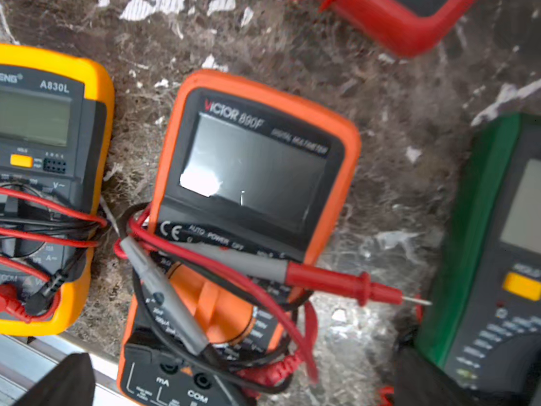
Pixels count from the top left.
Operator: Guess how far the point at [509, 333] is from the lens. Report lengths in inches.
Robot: Looks like 5.9 inches.
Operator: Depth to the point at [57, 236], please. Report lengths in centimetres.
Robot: Close to 15.8 centimetres.
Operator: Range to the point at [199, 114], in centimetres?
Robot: The point at [199, 114] sits about 13.3 centimetres away.
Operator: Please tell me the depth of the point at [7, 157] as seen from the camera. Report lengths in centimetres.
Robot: Roughly 15.3 centimetres.
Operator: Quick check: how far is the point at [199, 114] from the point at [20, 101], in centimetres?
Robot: Around 9.9 centimetres, point to point.
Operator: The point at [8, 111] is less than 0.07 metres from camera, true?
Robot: no
